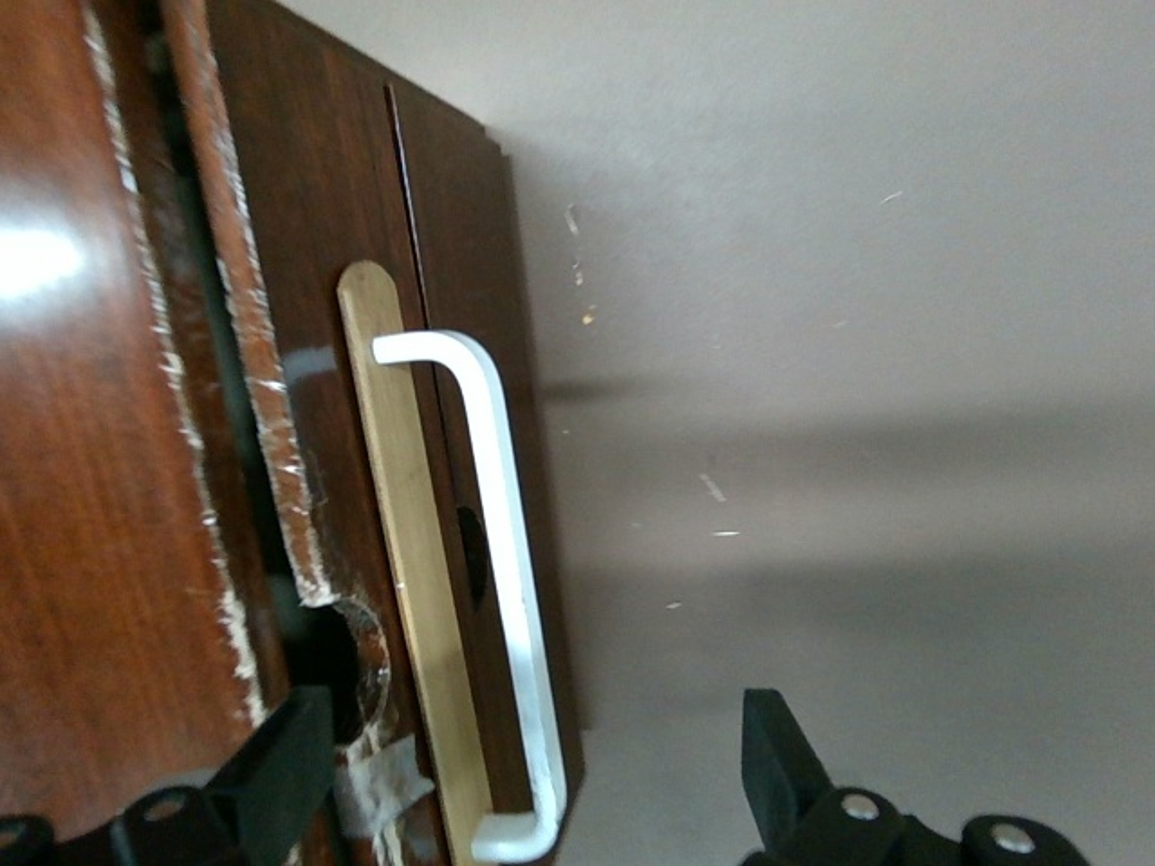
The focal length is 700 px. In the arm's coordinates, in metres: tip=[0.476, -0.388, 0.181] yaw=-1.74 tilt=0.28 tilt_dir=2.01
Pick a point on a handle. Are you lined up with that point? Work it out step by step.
Handle: pixel (515, 598)
Spot straight below the gripper: (651, 472)
Gap right in the picture: about -0.018 m
Gap up in the picture: about 0.008 m (as if seen from straight overhead; perspective puts the point's pixel below the landing spot)
Picture right, in the arm's axes = (cos(yaw), sin(yaw)) = (cos(-1.74), sin(-1.74)) = (-0.168, -0.986)
Picture up, in the arm's axes = (-sin(yaw), cos(yaw)) = (0.986, -0.168)
Move = gap right * picture right + gap up * picture up = -0.018 * (-0.168, -0.986) + 0.008 * (0.986, -0.168) = (0.011, 0.016) m
Target = tip + move = (0.476, -0.388) + (0.011, 0.016) = (0.487, -0.372) m
Length of the move = sqrt(0.011^2 + 0.016^2) = 0.019 m
Lined up (within 0.02 m)? 0.019 < 0.02, so yes
